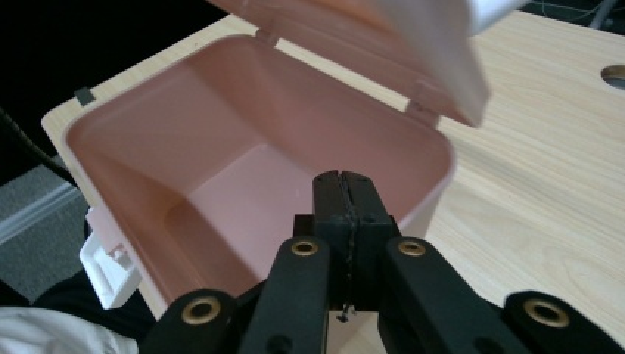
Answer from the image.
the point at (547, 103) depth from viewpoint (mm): 349
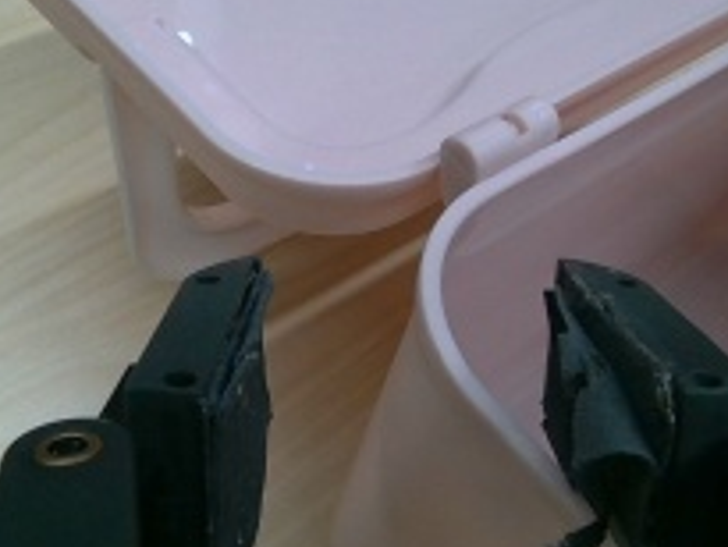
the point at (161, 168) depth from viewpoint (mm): 196
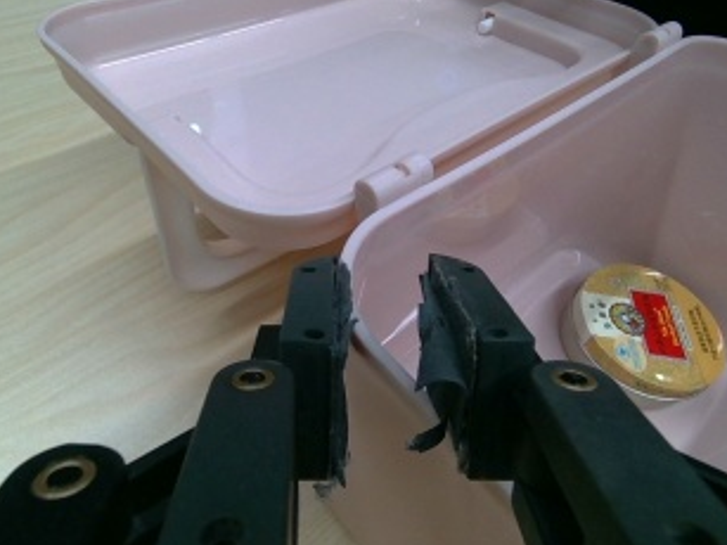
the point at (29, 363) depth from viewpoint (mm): 211
